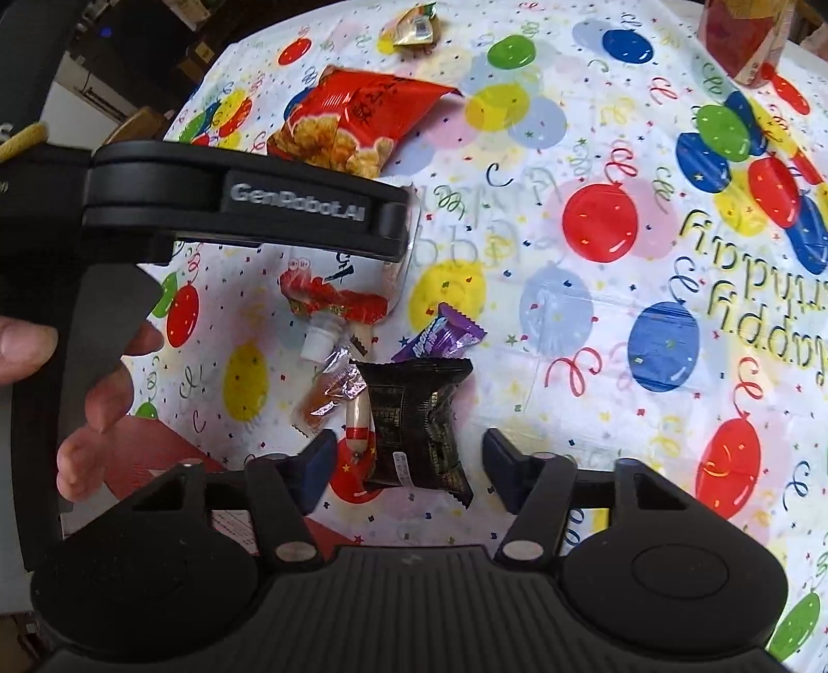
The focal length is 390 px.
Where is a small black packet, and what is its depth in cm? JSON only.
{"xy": [409, 393], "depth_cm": 17.0}
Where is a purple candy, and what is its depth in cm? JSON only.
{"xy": [449, 333], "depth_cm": 19.4}
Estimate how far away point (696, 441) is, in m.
0.146
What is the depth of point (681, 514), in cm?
5.7
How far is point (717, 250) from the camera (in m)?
0.157
